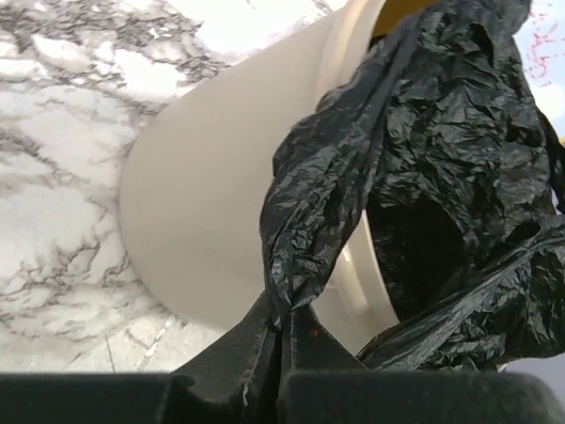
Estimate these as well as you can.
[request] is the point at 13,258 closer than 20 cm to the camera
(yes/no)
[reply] No.
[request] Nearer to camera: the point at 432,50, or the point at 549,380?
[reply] point at 432,50
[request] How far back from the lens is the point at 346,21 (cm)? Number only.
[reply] 20.5
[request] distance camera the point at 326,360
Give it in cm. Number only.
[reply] 8.3
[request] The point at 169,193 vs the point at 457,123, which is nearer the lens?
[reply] point at 457,123
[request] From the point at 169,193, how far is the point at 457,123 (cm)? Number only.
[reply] 18.2
